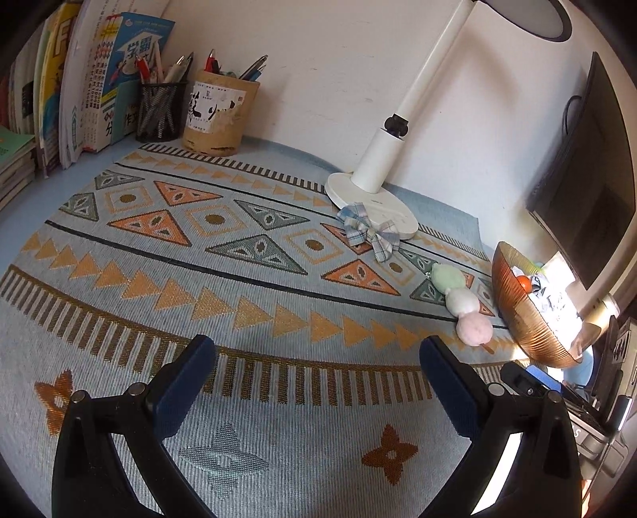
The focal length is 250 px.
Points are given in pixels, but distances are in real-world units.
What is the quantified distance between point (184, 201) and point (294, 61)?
0.925ft

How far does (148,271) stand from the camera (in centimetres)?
14.4

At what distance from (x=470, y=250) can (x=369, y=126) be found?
1.037 feet

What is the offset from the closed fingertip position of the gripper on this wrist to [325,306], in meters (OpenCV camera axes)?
(0.008, -0.003, 0.056)

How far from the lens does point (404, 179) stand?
1.424 feet

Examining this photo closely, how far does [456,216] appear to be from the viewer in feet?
1.542

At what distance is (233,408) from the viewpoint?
0.108 metres

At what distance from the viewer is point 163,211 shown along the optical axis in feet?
0.625

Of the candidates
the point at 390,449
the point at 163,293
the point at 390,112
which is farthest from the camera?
the point at 390,112

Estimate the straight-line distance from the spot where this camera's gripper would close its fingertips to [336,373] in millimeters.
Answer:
41

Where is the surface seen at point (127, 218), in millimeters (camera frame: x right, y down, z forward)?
(-166, -42, 167)

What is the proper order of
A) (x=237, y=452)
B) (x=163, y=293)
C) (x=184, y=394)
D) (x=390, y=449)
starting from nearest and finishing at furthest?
(x=184, y=394) < (x=237, y=452) < (x=390, y=449) < (x=163, y=293)

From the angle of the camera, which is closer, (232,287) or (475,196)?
(232,287)

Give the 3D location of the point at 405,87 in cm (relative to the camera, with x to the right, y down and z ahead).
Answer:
(15.1, -29.9, 31.0)

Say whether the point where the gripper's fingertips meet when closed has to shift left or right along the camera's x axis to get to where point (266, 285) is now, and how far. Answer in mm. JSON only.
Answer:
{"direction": "left", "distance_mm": 36}

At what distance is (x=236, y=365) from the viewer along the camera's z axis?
0.417ft

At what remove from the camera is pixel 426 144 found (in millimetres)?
382

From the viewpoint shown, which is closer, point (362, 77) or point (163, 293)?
point (163, 293)

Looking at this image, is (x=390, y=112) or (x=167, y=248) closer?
(x=167, y=248)

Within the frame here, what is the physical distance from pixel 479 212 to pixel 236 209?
1.761 ft

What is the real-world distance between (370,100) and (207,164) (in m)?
0.277

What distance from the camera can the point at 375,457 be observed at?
11.1 centimetres

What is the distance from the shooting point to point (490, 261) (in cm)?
45.8

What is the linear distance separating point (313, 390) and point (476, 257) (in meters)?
0.449

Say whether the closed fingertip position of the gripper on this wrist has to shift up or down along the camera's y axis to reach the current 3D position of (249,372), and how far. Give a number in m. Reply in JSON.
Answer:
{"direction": "down", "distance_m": 0.026}

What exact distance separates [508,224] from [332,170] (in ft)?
1.636

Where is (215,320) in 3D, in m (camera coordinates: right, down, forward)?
(-0.063, 0.034, 0.142)
